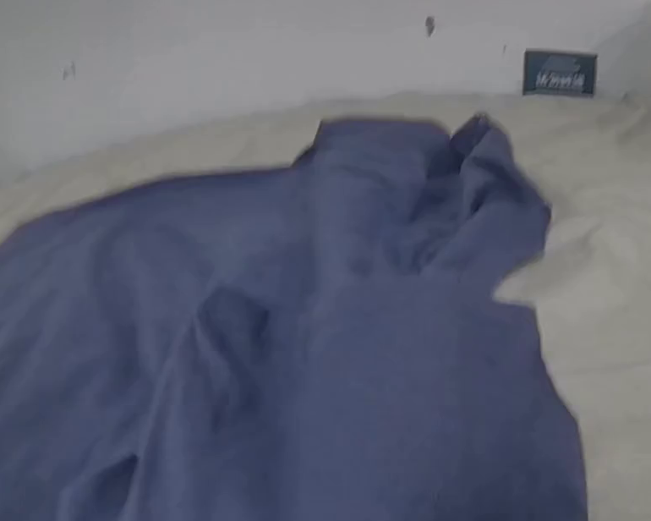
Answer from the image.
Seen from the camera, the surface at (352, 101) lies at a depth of 1.040 metres.
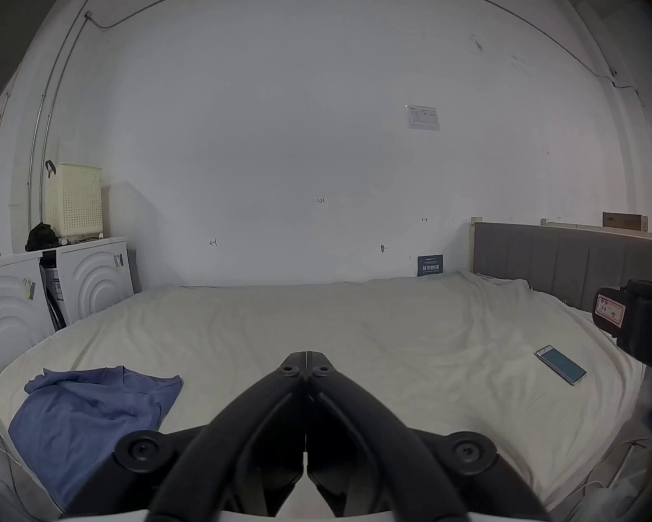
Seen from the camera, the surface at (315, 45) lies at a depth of 1.078 metres.
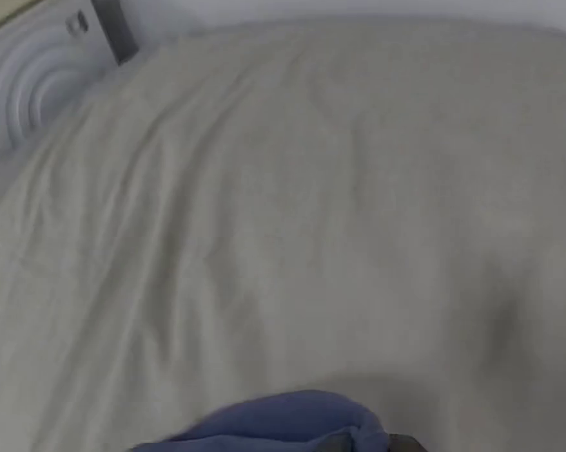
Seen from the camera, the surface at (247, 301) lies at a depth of 0.260 metres.
